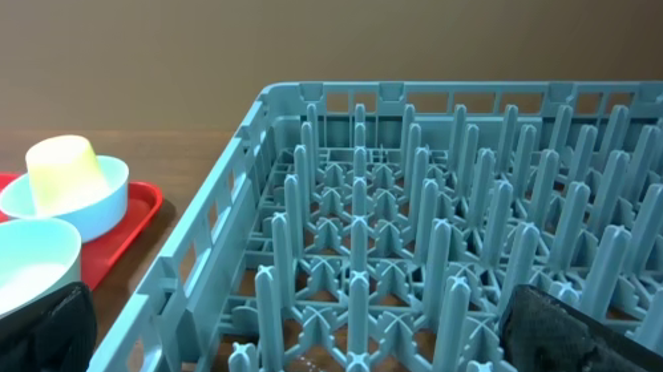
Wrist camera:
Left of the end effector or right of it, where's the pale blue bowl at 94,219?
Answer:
Left
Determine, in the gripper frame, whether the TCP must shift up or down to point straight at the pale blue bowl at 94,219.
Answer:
Down
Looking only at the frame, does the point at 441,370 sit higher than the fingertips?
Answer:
No
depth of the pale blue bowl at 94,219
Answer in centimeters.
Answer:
39.8 centimetres
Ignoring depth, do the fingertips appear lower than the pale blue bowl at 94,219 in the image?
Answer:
Yes
